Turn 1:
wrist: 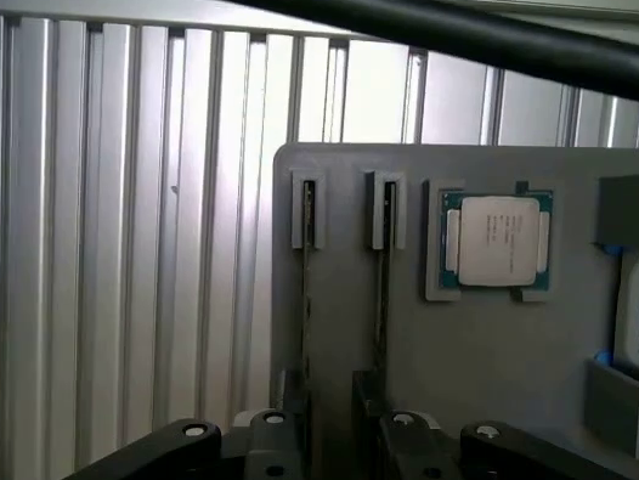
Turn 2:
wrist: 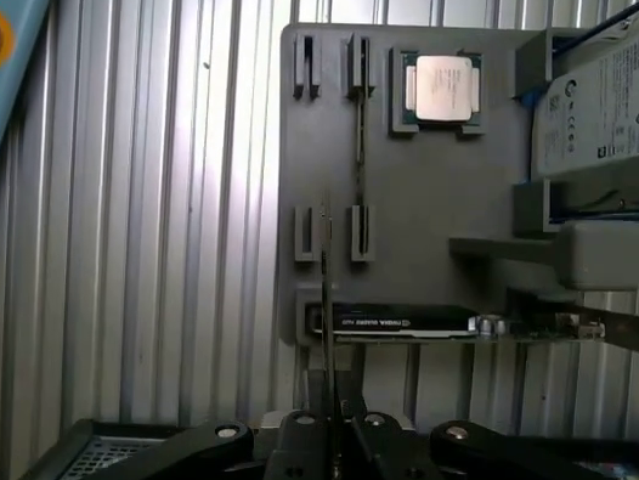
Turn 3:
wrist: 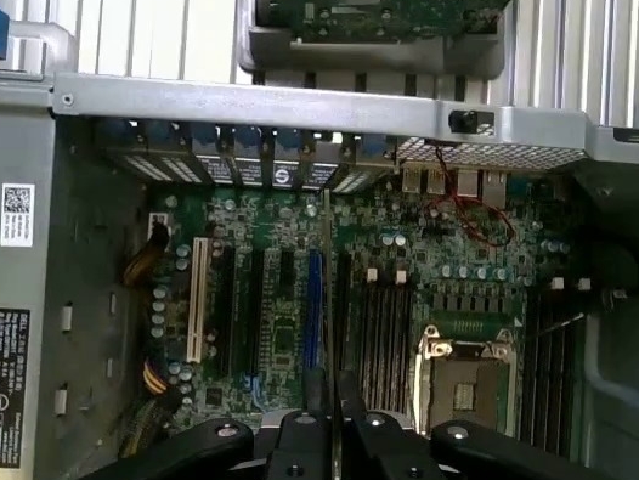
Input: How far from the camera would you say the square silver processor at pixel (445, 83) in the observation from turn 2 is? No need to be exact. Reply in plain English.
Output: It's roughly 0.32 m from the lens.
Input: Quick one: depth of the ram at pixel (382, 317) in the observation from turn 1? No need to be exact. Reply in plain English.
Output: I'd say 0.24 m.
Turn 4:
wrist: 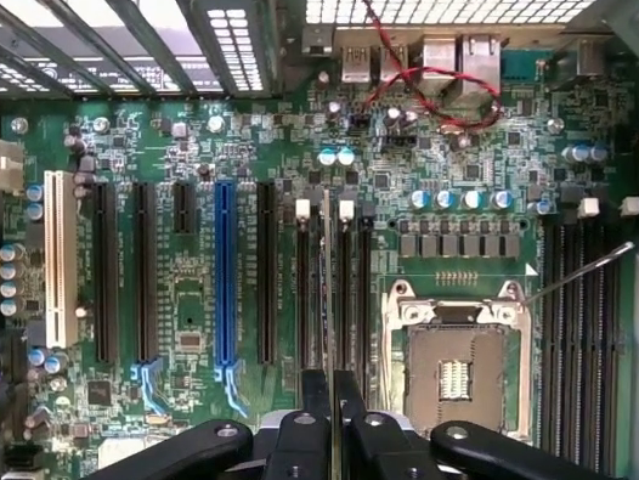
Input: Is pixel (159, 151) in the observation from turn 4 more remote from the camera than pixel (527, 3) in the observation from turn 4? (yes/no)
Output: Yes
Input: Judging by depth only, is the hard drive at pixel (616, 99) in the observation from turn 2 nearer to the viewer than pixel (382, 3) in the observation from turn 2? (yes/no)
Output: Yes
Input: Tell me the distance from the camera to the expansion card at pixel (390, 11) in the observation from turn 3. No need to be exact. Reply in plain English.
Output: I'd say 0.32 m.
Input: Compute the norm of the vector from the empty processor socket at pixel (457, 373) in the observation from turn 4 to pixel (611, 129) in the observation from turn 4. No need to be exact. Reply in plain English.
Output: About 0.15 m apart.
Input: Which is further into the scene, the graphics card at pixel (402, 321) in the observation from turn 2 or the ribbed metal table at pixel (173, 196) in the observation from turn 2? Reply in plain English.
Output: Looks like the ribbed metal table.
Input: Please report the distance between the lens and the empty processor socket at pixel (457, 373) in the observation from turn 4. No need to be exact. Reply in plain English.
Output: The depth is 0.25 m.
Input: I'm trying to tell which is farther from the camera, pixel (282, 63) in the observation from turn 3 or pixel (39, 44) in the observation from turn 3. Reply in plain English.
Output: It's pixel (282, 63) in the observation from turn 3.
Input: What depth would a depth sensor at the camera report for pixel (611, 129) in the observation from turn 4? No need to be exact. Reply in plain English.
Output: Looks like 0.25 m.
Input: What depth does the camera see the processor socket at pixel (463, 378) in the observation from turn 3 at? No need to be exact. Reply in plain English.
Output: Approximately 0.36 m.
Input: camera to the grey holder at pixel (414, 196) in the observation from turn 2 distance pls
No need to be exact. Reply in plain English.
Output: The camera is 0.33 m from the grey holder at pixel (414, 196) in the observation from turn 2.
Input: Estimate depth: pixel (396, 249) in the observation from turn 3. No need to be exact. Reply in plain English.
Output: Estimated at 0.36 m.
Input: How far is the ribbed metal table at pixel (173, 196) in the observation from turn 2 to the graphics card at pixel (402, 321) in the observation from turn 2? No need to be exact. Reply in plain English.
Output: Close to 0.17 m.
